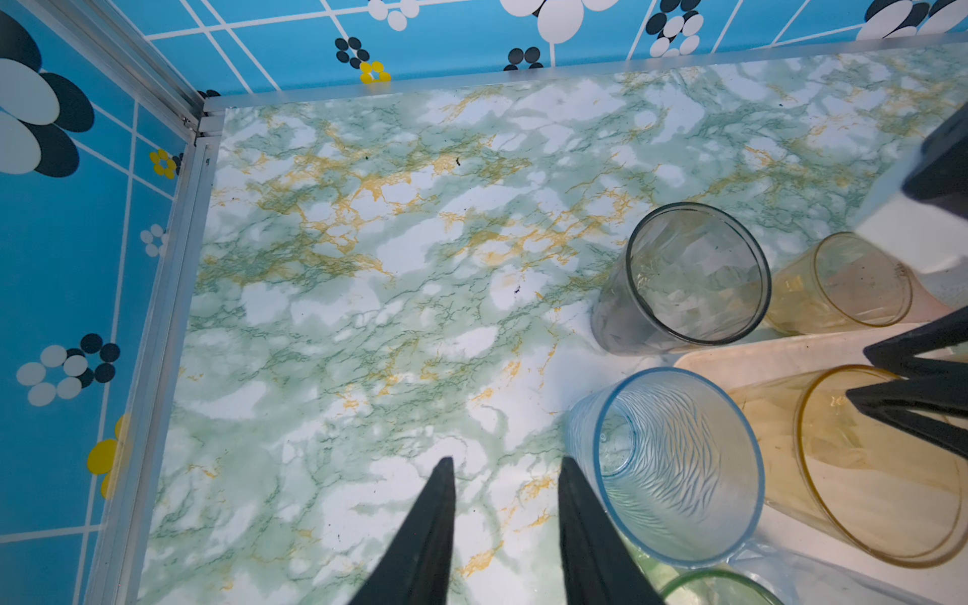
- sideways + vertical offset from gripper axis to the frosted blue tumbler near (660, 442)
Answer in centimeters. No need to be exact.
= right by 12 and down by 14
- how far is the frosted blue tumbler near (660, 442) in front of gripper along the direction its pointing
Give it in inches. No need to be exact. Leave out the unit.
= 5
